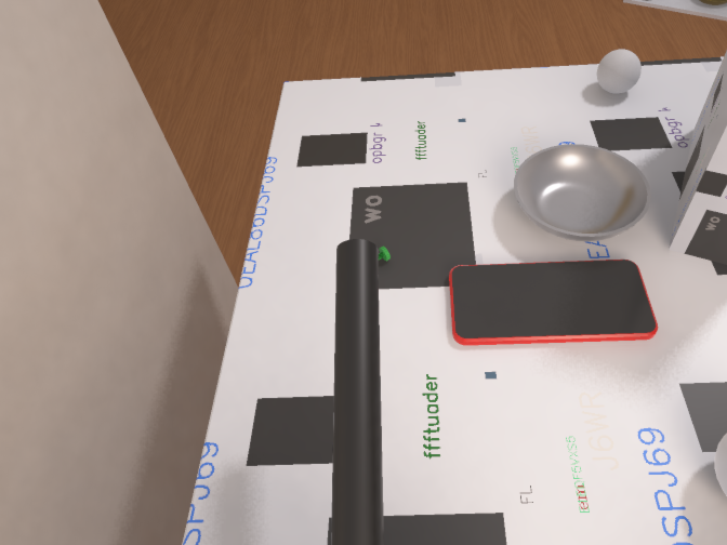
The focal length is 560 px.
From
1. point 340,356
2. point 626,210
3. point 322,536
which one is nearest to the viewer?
point 340,356

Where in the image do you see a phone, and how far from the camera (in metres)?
[550, 303], 0.413 metres

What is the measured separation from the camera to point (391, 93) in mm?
614

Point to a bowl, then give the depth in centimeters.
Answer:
(581, 191), 48.5 centimeters

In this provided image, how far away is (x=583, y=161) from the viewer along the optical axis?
490 millimetres

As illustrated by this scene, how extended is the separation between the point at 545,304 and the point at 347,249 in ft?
0.64

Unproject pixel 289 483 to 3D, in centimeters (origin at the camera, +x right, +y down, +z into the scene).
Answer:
(-4.7, 13.4, 36.3)

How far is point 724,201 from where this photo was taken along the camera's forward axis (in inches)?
15.13

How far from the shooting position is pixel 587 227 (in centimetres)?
45.9

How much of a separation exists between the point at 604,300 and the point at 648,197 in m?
0.10

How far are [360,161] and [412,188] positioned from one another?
0.07 meters

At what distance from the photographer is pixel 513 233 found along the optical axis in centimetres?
47.0

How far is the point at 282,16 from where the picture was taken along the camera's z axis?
2196 mm

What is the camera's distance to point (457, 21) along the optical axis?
2.05m

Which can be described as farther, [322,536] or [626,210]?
[626,210]

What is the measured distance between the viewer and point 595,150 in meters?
0.48

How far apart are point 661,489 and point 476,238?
0.23 metres

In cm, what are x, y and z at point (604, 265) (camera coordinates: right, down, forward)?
(18.8, -0.6, 42.8)
